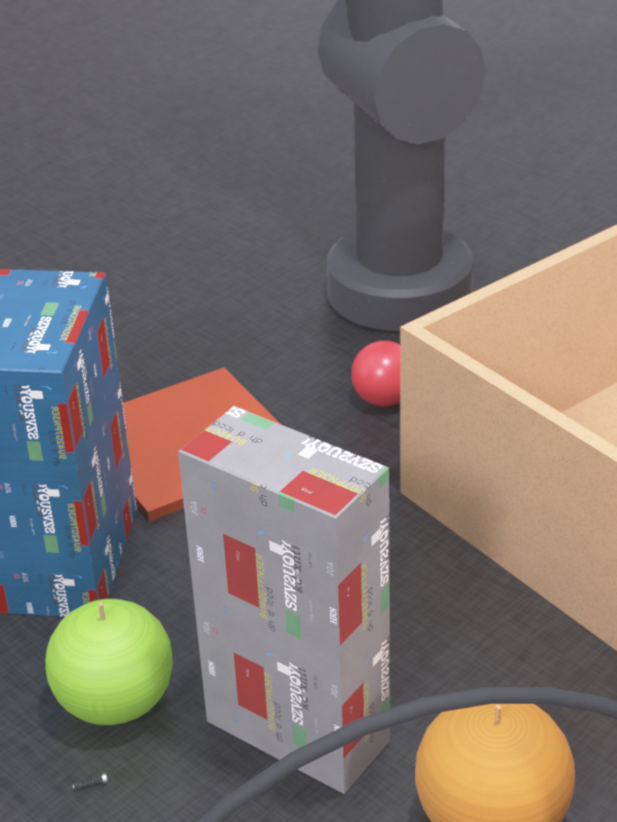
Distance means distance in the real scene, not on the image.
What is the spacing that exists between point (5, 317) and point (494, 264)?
0.465 m

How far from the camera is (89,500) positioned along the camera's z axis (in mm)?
808

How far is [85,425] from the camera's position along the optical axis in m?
0.793

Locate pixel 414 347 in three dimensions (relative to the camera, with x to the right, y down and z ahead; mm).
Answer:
(59, -35, 851)

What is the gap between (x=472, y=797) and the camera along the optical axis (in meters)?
0.669

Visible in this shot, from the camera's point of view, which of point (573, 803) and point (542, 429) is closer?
point (573, 803)

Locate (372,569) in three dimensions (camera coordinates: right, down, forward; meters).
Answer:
(0.029, 0.071, 0.680)

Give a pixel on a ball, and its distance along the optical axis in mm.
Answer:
(378, 373), 969 mm

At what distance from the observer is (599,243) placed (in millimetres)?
922

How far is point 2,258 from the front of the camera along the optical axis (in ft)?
3.846

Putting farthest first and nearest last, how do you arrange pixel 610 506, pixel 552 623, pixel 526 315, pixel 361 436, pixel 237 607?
1. pixel 361 436
2. pixel 526 315
3. pixel 552 623
4. pixel 610 506
5. pixel 237 607

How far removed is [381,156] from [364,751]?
0.433m

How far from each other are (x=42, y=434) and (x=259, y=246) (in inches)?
17.23

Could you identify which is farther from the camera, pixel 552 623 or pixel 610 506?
pixel 552 623

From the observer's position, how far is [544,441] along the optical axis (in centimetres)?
78.9

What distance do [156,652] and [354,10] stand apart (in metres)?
0.439

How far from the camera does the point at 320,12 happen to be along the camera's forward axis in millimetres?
1559

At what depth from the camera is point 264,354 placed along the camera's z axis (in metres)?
1.052
